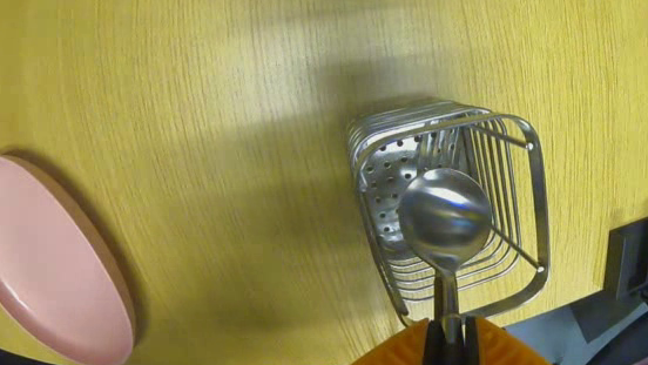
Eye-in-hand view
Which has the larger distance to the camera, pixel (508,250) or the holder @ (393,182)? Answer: Out of pixel (508,250) and the holder @ (393,182), the one further from the camera is pixel (508,250).
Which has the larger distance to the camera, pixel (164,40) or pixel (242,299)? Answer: Out of pixel (164,40) and pixel (242,299), the one further from the camera is pixel (242,299).
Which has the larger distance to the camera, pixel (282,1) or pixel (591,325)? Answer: Out of pixel (282,1) and pixel (591,325), the one further from the camera is pixel (591,325).
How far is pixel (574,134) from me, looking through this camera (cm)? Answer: From the lens, pixel (574,134) is about 24.2 cm away.
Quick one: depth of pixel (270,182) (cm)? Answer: The distance between the lens and pixel (270,182) is 24.9 cm.
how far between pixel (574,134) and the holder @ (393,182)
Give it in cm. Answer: A string stretched from pixel (574,134) to the holder @ (393,182) would measure 15.1 cm.
